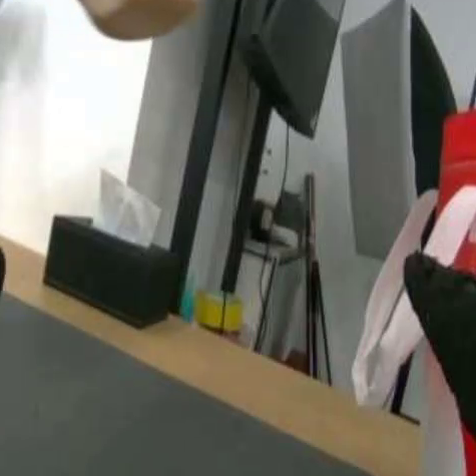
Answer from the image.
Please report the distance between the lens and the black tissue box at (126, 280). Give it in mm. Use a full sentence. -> The black tissue box at (126, 280) has a depth from the camera of 803 millimetres.
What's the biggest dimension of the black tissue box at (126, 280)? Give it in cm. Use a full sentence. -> Based on the photo, the length of the black tissue box at (126, 280) is estimated at 23.4 centimetres.
